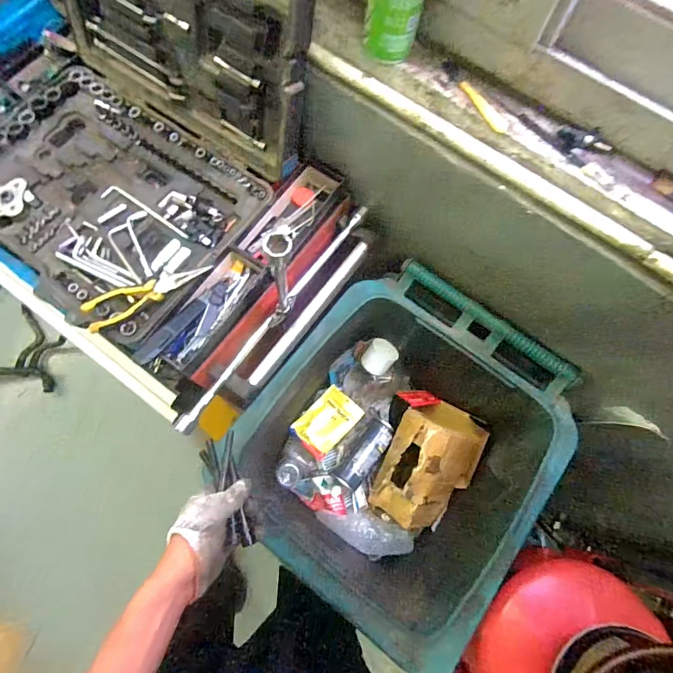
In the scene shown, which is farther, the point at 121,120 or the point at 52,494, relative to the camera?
the point at 52,494

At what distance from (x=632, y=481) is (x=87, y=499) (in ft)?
5.98

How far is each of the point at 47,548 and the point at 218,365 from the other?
1422 mm

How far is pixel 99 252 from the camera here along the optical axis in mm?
639

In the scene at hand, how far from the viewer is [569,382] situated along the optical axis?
657mm

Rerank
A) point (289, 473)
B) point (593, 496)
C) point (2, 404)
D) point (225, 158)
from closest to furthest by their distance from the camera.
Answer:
point (225, 158) → point (289, 473) → point (593, 496) → point (2, 404)

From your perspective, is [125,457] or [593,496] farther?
[125,457]

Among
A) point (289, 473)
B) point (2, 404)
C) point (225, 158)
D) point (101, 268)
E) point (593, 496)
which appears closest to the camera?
point (101, 268)

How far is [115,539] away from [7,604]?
349mm

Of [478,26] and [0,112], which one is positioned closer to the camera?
[478,26]

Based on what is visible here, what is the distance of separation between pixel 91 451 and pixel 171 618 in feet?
4.61

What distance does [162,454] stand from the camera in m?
1.73

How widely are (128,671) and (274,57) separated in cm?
74.0

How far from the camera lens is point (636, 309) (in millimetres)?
836

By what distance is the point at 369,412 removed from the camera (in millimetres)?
902

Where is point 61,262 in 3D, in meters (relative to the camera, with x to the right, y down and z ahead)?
(-0.441, -0.119, 0.629)

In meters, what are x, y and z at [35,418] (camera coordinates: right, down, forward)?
(-1.151, 0.315, 1.499)

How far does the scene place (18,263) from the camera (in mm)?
644

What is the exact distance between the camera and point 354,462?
826 mm

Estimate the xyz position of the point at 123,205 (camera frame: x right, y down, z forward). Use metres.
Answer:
(-0.355, -0.219, 0.655)

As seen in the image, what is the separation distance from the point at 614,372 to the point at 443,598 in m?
0.62

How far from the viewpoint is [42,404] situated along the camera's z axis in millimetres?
1501

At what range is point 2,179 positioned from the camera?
68.1 cm
